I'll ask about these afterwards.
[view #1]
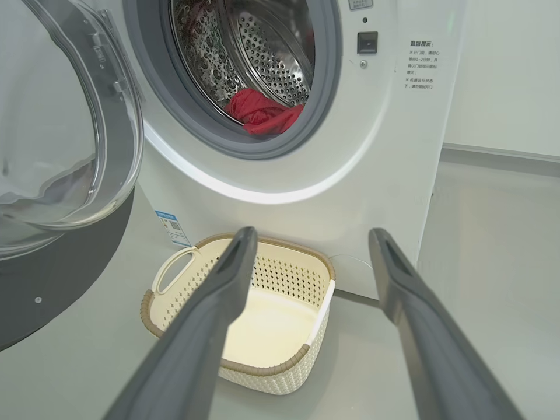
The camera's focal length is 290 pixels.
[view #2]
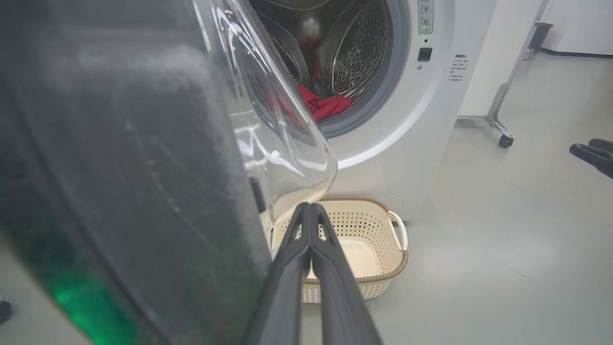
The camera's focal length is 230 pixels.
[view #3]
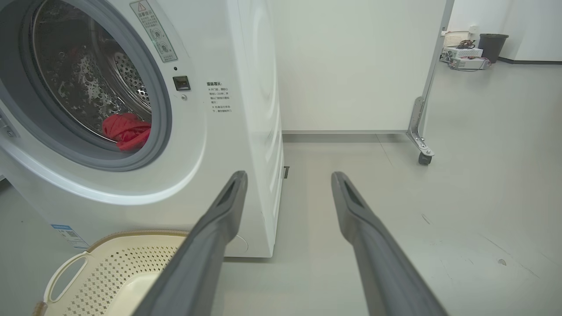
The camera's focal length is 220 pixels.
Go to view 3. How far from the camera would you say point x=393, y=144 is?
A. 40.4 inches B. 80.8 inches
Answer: A.
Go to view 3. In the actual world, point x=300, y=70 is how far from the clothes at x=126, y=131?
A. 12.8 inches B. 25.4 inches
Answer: B.
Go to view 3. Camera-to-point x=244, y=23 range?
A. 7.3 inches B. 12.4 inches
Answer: B.
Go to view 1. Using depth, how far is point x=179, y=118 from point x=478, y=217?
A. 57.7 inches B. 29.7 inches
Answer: B.
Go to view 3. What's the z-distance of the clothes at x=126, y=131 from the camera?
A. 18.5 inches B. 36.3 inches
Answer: A.
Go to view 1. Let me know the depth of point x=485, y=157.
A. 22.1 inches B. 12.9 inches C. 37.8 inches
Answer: C.
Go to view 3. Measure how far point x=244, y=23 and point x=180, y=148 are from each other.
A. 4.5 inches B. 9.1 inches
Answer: B.
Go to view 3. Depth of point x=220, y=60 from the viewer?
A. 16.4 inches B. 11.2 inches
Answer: B.
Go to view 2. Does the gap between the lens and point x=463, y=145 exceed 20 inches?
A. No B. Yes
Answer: B.
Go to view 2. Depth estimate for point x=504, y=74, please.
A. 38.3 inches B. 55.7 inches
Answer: A.
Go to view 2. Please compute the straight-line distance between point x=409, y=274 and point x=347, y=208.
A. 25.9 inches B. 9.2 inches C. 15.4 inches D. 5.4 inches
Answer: B.
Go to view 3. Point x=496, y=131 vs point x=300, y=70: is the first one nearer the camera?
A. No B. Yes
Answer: A.
